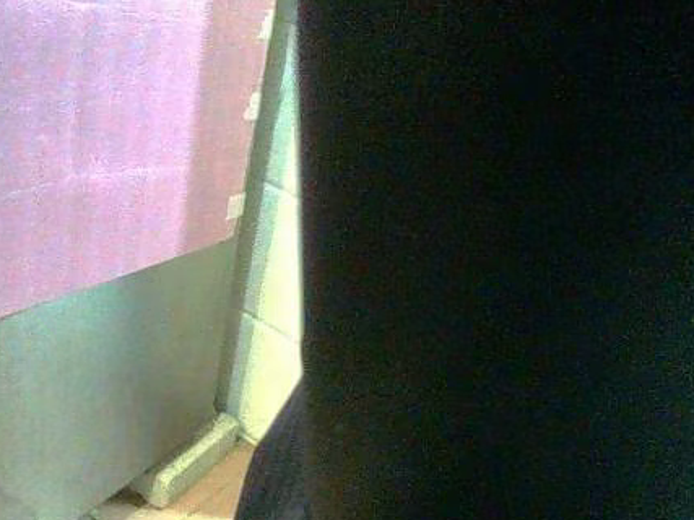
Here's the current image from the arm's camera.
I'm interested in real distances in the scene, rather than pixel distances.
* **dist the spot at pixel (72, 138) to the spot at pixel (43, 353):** 23.6 cm.
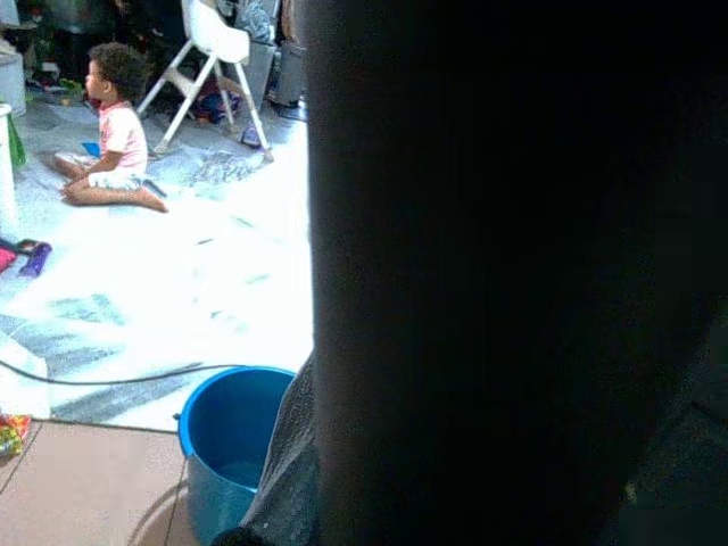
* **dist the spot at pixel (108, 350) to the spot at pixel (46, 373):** 13.6 cm.
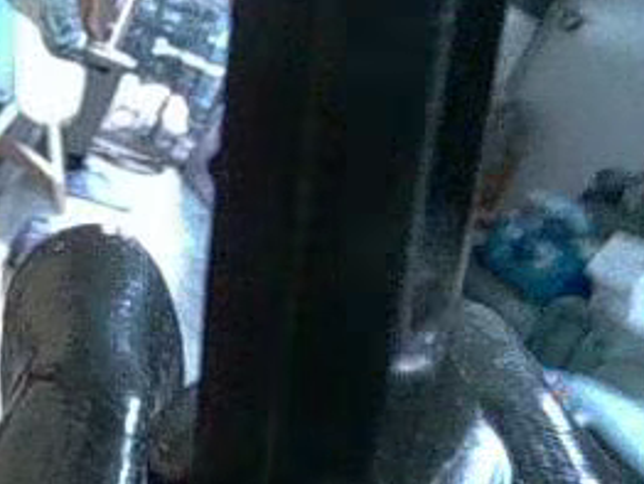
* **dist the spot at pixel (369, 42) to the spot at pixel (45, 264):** 4.8 cm.
